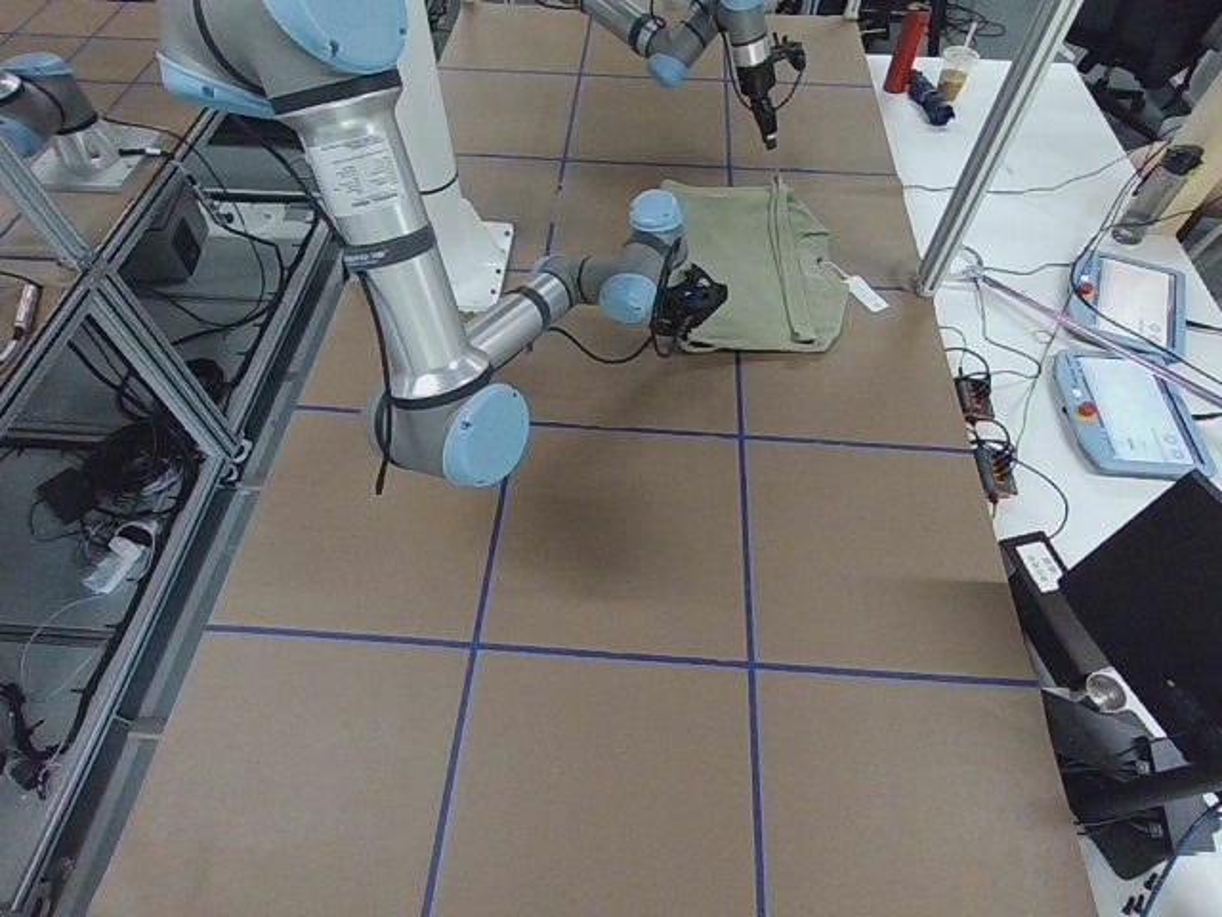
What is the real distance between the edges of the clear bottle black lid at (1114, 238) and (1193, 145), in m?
0.231
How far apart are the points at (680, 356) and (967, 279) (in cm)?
76.7
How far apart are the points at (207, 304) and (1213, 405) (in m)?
2.811
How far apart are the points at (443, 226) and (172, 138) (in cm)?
100.7
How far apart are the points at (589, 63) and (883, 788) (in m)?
1.892
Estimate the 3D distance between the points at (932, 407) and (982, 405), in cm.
17.5
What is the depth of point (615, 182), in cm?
166.0
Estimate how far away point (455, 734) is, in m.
0.951
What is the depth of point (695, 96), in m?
1.878
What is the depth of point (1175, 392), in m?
1.388
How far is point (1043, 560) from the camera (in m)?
1.138
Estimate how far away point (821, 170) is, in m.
1.698
